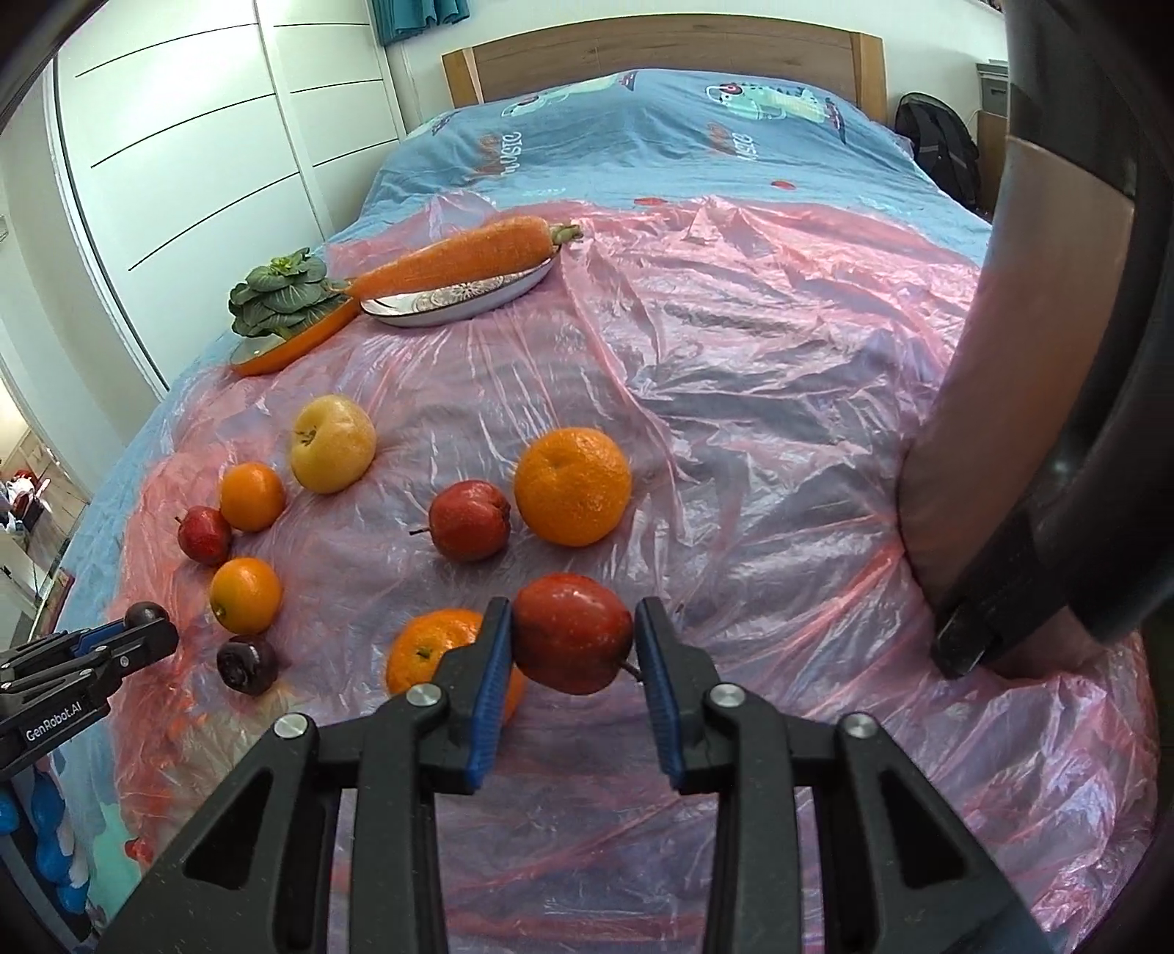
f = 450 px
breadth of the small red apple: 3 centimetres
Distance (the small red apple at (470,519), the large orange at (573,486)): 4 centimetres
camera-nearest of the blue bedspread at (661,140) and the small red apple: the small red apple
